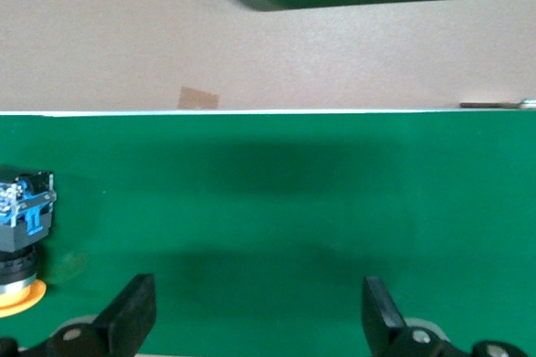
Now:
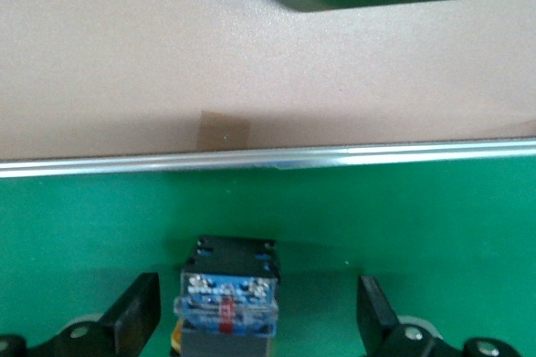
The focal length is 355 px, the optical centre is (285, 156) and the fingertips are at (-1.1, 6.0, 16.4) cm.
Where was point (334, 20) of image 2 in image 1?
[285, 18]
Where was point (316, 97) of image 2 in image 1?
[271, 79]
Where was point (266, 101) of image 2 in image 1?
[231, 81]
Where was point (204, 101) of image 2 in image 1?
[183, 79]
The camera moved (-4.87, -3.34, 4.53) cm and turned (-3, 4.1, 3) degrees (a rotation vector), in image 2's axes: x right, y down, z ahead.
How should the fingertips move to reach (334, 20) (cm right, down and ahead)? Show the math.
Same point in image 1: (285, 18)
Lens distortion: small
Without the rotation = (285, 18) rotated by (3, -4.1, -3) degrees = (251, -3)
Parallax in x = 251 - 334 = -83 px
Pixels from centre = 251 - 285 = -34 px
Depth = (focal length · move right - pixels from centre · move ahead) / parallax = (355 · (-4.87) - (-34) · 4.53) / (-83) = (-1728.85 - (-154.02)) / (-83) = -1574.83 / (-83) = 19.0 cm
Right of the camera = (x - centre x) · depth / focal length = (334 - 285) · 19.0 / 355 = 2.6 cm
Down from the camera = (y - centre y) · depth / focal length = (20 - 156) · 19.0 / 355 = -7.3 cm
From the fingertips = (right, down, depth) - fingertips = (2.6, -7.3, 19.0) - (-1.1, 6.0, 16.4) = (3.7, -13.3, 2.6) cm
Would the fingertips close on that exact spot? no
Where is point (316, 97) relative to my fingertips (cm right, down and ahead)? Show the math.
Same point in image 1: (271, 79)
Lens distortion: small
Without the rotation = (271, 79) rotated by (3, -4.1, -3) degrees = (241, 60)
Parallax in x = 241 - 316 = -75 px
Pixels from centre = 241 - 285 = -44 px
Depth = (focal length · move right - pixels from centre · move ahead) / parallax = (355 · (-4.87) - (-44) · 4.53) / (-75) = (-1728.85 - (-199.32)) / (-75) = -1529.53 / (-75) = 20.4 cm
Right of the camera = (x - centre x) · depth / focal length = (316 - 285) · 20.4 / 355 = 1.8 cm
Down from the camera = (y - centre y) · depth / focal length = (97 - 156) · 20.4 / 355 = -3.4 cm
From the fingertips = (right, down, depth) - fingertips = (1.8, -3.4, 20.4) - (-1.1, 6.0, 16.4) = (2.9, -9.4, 4.0) cm
Would the fingertips close on that exact spot? no
